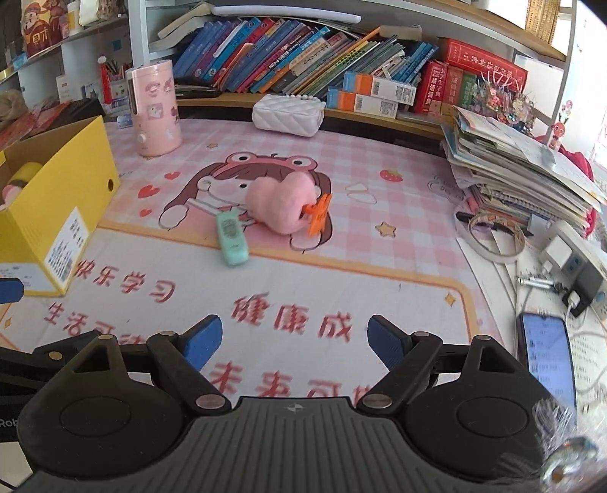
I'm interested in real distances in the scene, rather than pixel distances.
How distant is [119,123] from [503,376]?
29.95 inches

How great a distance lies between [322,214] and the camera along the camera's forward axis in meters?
0.28

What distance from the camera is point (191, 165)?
0.41 meters

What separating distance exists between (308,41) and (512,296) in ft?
1.91

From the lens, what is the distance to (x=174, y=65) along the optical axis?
55.9 cm

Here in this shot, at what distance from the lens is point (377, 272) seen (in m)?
0.27

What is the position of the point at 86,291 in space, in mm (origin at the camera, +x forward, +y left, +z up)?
(232, 214, -41)

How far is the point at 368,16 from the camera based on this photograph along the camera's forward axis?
0.53 meters

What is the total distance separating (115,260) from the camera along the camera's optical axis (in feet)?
0.87

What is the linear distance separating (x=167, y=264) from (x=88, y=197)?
15.0cm

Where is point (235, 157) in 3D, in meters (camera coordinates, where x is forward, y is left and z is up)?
(0.426, 0.094, 0.150)

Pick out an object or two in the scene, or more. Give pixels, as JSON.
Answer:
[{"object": "tape ring", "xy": [493, 235]}, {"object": "phone", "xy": [550, 353]}]

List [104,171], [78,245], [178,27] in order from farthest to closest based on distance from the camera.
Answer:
[178,27] → [104,171] → [78,245]

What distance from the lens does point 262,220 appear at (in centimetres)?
29.4

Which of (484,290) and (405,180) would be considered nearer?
(484,290)

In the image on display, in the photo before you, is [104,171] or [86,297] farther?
[104,171]

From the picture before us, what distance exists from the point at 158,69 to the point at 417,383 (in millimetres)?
485

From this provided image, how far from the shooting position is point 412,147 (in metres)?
0.52
